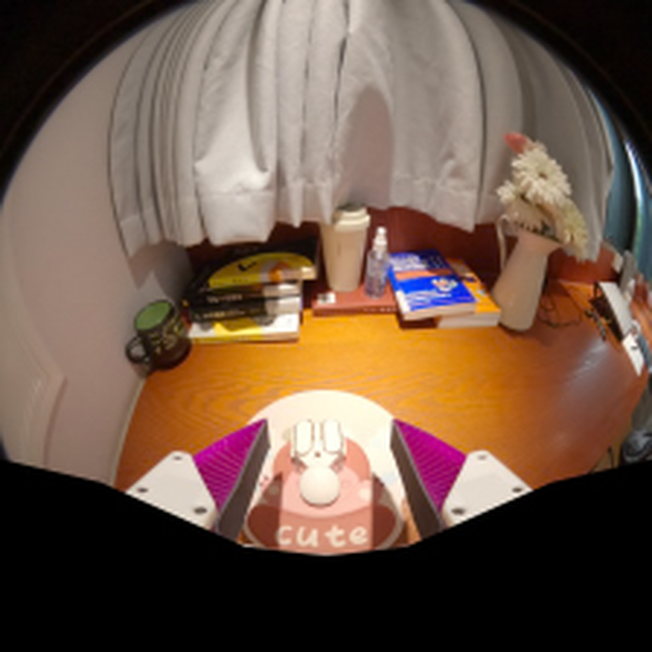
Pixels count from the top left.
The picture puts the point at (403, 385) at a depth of 36 cm.
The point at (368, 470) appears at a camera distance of 27 cm.
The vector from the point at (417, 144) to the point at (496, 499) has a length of 54 cm.
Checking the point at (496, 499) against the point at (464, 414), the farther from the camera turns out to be the point at (464, 414).
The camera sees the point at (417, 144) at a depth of 38 cm.
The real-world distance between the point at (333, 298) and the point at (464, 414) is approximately 31 cm.
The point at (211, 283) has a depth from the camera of 45 cm.
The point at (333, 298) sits 49 cm from the camera.
